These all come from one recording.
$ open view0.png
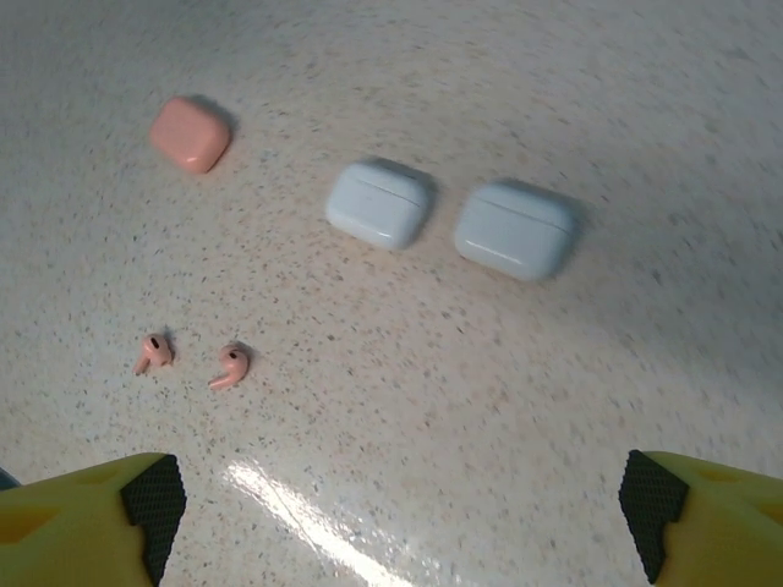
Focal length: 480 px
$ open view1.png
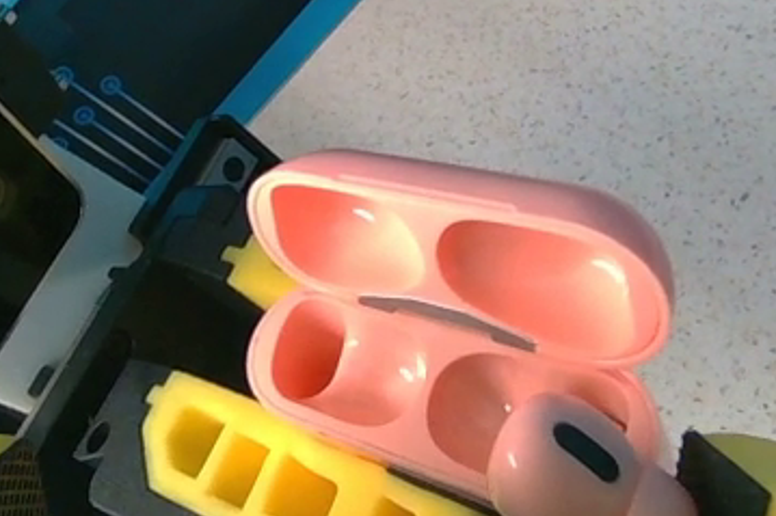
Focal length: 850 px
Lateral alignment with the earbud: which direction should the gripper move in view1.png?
right
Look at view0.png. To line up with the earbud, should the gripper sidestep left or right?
left
